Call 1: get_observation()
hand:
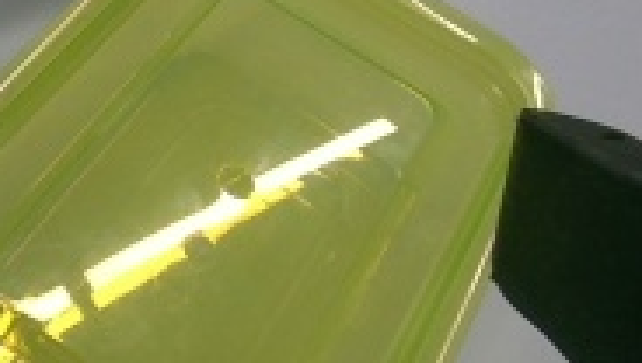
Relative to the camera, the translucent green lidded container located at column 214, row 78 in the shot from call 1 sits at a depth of 23cm.
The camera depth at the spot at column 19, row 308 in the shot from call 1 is 18cm.
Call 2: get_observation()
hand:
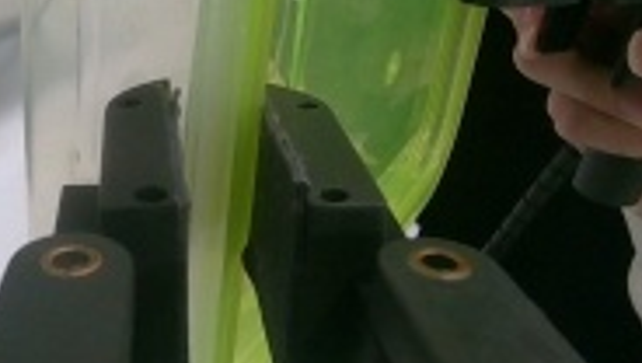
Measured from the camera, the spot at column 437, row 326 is 7cm away.
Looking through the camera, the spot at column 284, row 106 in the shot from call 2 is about 11cm away.
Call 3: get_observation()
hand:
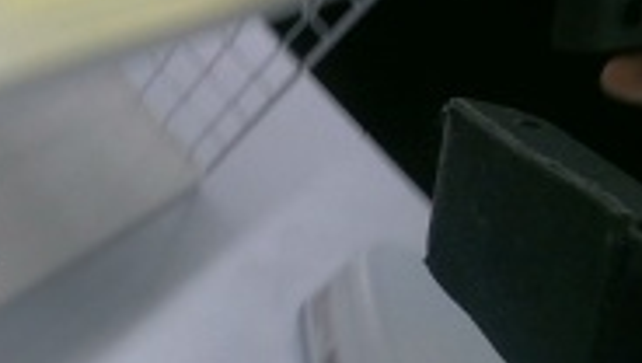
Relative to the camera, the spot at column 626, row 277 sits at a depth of 8cm.
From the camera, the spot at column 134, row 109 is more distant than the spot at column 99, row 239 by 8cm.
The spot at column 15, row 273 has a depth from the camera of 35cm.
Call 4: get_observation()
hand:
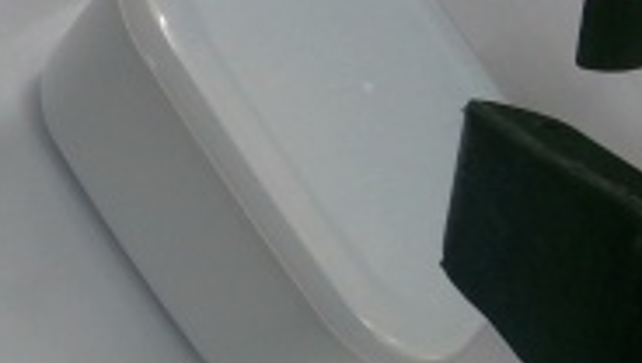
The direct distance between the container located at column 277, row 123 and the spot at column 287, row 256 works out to 3cm.
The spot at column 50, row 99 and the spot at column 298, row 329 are 9cm apart.
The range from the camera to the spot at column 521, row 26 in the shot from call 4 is 44cm.
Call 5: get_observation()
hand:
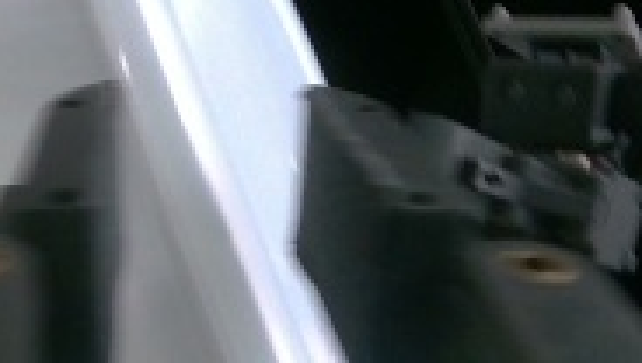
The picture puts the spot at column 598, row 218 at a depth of 24cm.
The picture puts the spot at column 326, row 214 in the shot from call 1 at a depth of 22cm.
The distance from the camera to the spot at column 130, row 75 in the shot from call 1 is 22cm.
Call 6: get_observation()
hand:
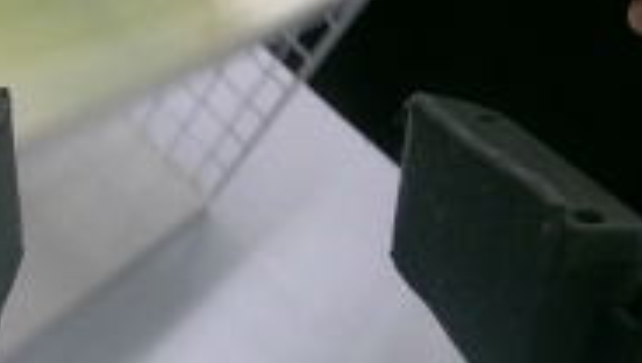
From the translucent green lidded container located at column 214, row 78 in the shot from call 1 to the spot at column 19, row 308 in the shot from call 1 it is 9cm.
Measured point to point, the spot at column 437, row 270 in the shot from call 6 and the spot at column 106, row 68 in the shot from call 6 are 16cm apart.
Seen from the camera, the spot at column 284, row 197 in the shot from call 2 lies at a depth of 9cm.
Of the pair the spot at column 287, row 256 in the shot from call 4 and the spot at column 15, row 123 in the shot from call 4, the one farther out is the spot at column 15, row 123 in the shot from call 4.
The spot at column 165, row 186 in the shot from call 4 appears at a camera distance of 18cm.
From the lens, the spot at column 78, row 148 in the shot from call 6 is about 47cm away.
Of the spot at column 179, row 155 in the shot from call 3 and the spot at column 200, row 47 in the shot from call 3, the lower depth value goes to the spot at column 179, row 155 in the shot from call 3.
